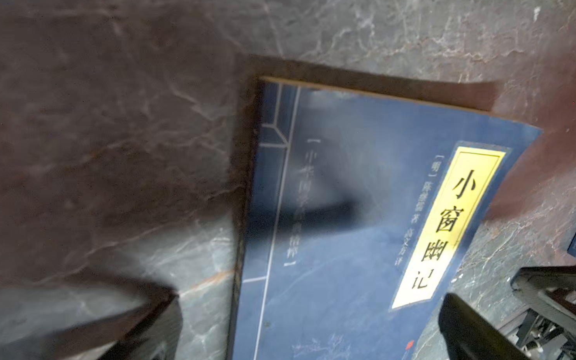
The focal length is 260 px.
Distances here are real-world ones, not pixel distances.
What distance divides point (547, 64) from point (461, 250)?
10.8cm

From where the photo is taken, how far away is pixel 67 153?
0.231ft

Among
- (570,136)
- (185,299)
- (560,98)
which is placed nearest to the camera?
(185,299)

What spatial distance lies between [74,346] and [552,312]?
0.744 ft

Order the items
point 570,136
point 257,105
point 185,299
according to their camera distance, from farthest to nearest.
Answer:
point 570,136
point 185,299
point 257,105

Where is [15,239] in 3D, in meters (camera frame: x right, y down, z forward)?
(-0.069, 0.014, 0.075)

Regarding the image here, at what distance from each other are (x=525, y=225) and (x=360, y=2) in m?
0.241

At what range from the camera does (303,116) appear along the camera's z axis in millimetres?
79

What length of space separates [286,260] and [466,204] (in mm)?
93

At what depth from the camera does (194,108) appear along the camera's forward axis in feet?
0.249

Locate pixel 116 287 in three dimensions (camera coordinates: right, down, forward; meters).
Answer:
(-0.054, 0.031, 0.092)

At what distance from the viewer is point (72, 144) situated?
7.0 cm

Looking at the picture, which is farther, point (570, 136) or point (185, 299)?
point (570, 136)

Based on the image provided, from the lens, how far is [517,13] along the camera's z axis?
0.106m

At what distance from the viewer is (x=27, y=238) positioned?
0.076 meters

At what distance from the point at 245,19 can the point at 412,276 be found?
5.42 inches

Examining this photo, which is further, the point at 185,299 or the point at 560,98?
the point at 560,98

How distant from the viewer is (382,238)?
11.6 centimetres

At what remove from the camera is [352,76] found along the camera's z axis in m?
0.090

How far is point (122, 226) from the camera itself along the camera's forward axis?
84 mm

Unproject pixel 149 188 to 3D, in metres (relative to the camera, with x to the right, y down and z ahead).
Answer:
(-0.040, 0.002, 0.081)

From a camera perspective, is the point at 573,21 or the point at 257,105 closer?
the point at 257,105
